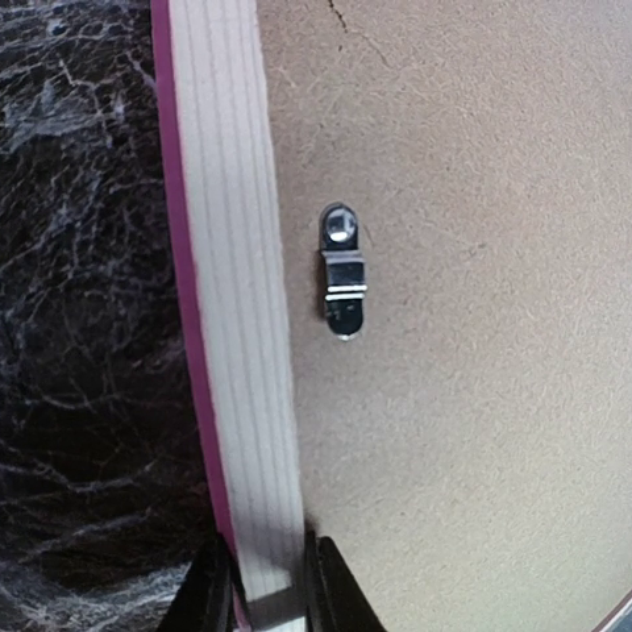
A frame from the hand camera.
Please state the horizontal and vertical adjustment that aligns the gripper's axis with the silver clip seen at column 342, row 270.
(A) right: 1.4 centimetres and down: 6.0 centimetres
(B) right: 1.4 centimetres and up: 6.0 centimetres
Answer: (B) right: 1.4 centimetres and up: 6.0 centimetres
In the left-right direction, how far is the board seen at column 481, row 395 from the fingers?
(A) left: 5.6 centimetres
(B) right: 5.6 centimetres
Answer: (B) right: 5.6 centimetres
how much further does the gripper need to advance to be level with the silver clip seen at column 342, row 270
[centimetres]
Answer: 2.1 centimetres.
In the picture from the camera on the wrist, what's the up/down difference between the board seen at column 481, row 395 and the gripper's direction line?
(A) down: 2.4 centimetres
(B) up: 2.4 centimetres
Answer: (B) up: 2.4 centimetres
